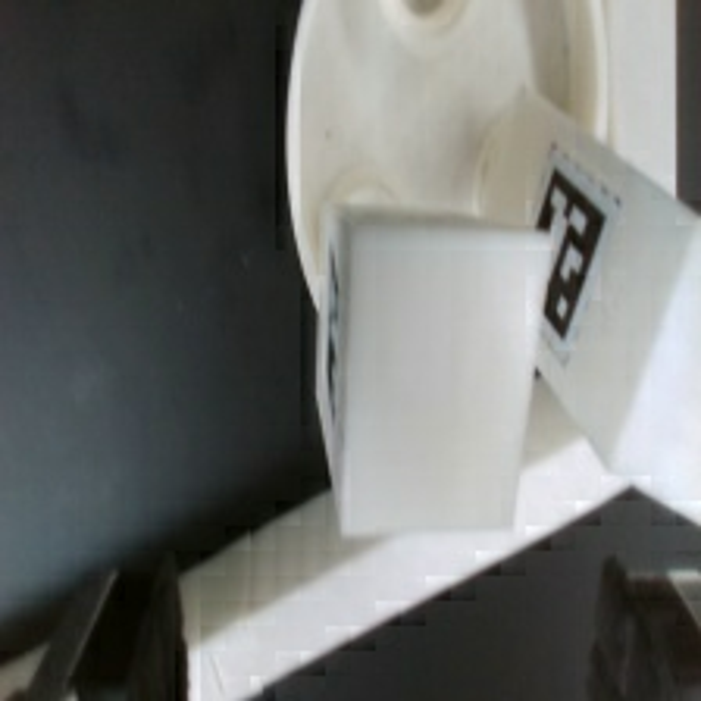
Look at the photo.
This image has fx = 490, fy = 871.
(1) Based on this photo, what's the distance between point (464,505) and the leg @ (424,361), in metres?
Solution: 0.02 metres
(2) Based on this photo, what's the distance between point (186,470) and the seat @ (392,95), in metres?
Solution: 0.12 metres
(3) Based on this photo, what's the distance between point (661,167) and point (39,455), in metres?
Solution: 0.24 metres
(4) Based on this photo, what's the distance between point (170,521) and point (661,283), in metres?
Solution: 0.19 metres
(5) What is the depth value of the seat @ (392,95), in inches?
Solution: 7 inches
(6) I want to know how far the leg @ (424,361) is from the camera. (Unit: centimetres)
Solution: 9 centimetres
